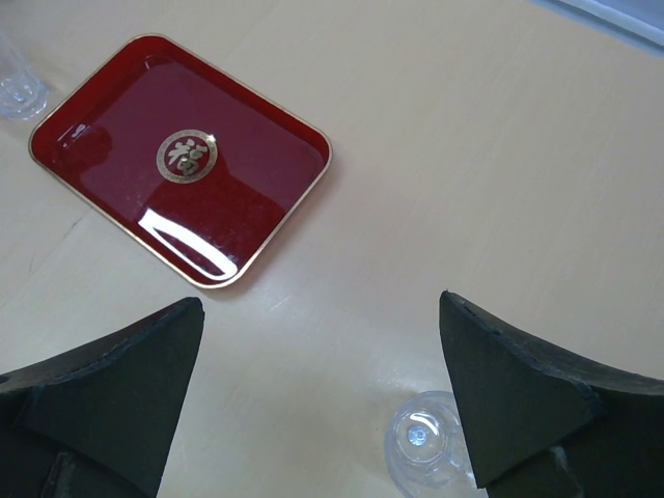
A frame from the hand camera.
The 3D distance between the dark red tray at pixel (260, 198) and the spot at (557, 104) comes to 12 in.
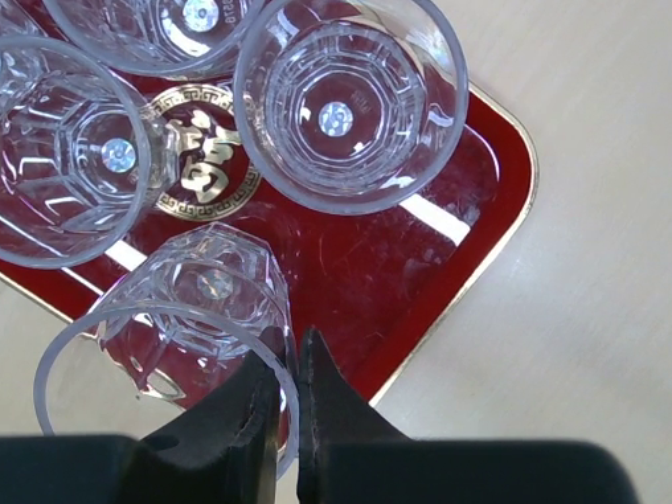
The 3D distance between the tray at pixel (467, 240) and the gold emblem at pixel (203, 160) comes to 4 in.
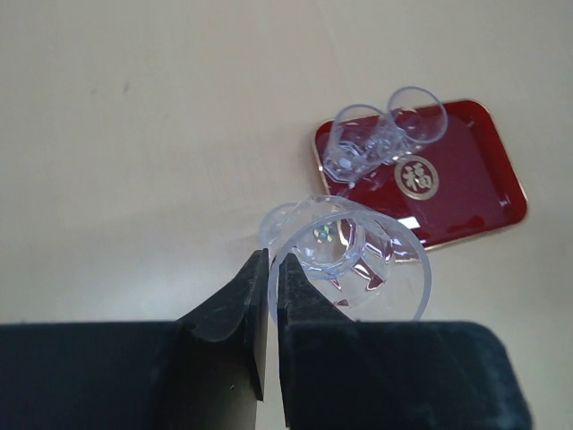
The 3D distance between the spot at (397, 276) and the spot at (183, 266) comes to 8 in.
